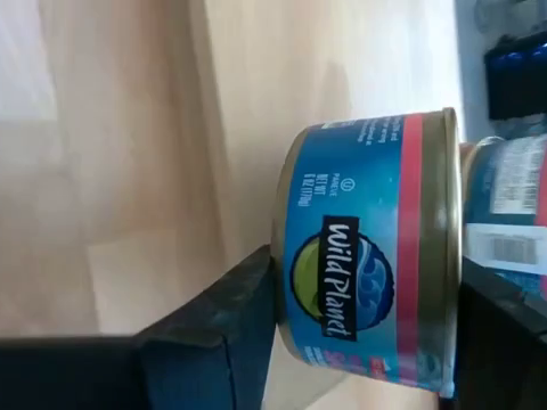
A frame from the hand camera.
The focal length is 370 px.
- the Wild Planet tin at (366, 240) depth: 3.2 in
- width of the Wild Planet tin at (366, 240): 1.7 in
- length estimate for the Wild Planet tin at (366, 240): 2.6 in
